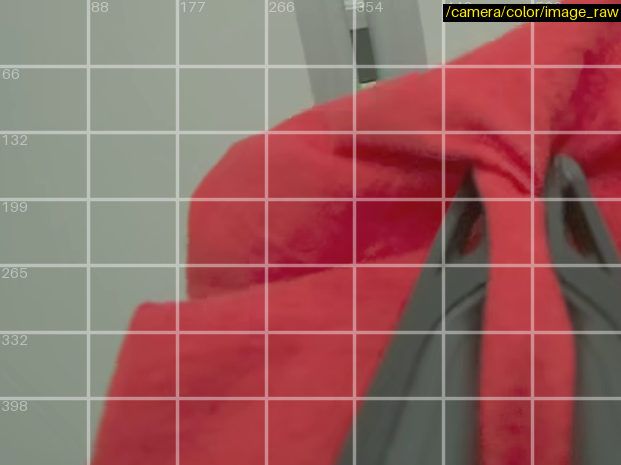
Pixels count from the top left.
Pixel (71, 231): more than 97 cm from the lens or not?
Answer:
No
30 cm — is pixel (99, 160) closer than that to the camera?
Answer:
No
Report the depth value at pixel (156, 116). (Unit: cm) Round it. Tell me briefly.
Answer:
Pixel (156, 116) sits about 46 cm away.
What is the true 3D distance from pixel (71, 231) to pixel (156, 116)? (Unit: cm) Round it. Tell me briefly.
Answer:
roughly 9 cm
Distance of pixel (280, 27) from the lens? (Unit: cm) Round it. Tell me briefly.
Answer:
Around 46 cm.
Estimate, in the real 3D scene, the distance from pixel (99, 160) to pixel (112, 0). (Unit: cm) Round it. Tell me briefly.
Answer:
Estimated: 10 cm.
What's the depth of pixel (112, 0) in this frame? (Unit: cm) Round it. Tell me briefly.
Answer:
Roughly 44 cm.
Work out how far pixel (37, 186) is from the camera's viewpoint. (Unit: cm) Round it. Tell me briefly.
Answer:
Roughly 46 cm from the viewpoint.
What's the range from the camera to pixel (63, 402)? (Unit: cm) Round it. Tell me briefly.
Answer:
Its depth is about 50 cm.
